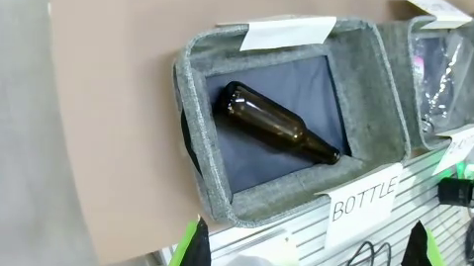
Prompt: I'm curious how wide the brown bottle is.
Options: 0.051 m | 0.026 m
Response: 0.051 m

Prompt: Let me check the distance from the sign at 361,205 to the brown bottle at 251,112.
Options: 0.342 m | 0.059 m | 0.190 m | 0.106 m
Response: 0.190 m

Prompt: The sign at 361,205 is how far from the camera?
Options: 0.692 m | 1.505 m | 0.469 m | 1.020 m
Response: 0.469 m

